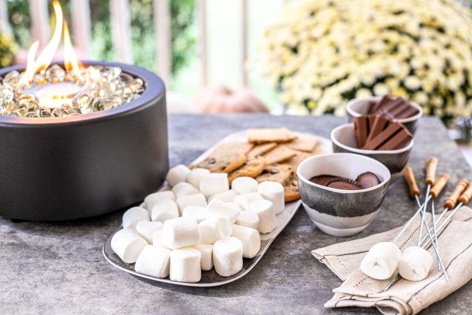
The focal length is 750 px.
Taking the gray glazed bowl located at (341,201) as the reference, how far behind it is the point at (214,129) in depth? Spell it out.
Thirty-three centimetres
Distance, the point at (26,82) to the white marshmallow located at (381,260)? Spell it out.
Forty-four centimetres
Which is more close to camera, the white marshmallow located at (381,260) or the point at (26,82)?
The white marshmallow located at (381,260)
